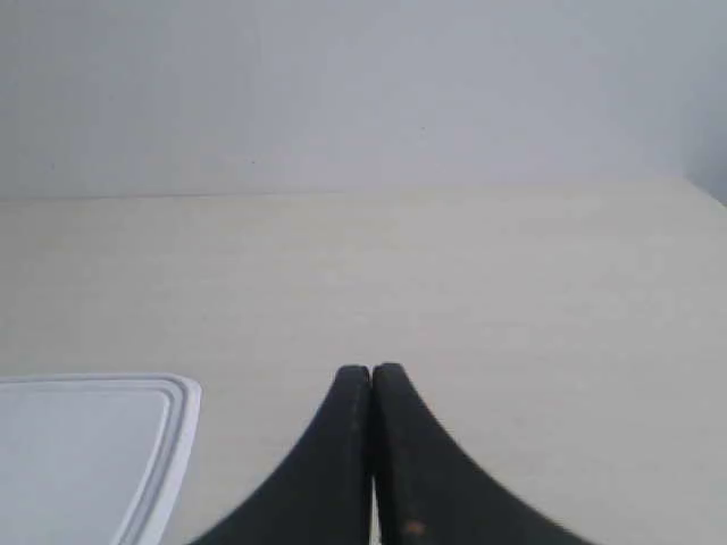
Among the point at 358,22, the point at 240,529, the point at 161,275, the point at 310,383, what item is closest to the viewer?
the point at 240,529

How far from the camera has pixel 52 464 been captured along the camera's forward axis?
0.282m

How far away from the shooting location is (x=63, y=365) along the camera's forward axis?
1.438 ft

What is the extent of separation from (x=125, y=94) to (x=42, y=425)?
473 mm

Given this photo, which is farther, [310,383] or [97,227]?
[97,227]

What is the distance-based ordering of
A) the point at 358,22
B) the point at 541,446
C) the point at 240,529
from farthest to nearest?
the point at 358,22 > the point at 541,446 > the point at 240,529

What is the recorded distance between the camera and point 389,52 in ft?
2.143

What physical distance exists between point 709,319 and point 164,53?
61.6cm

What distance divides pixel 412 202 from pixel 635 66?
0.306 m

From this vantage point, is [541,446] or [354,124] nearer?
[541,446]

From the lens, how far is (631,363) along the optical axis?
0.426 m

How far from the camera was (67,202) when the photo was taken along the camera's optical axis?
0.714 metres

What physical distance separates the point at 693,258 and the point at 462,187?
0.913ft

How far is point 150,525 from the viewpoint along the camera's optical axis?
242mm

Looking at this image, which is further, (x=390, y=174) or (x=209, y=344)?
(x=390, y=174)

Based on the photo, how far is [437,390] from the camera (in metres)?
0.405

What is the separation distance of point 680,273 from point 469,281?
0.662ft

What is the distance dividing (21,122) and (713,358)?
2.506 ft

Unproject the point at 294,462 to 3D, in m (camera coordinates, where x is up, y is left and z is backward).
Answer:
(-0.030, 0.010, -0.080)

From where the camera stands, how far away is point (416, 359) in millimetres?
436

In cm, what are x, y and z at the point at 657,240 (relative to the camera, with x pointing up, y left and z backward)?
(1.1, -31.4, -60.2)

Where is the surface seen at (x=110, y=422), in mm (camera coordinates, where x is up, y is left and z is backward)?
(-93, 135, -304)

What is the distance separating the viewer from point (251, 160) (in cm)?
71.6
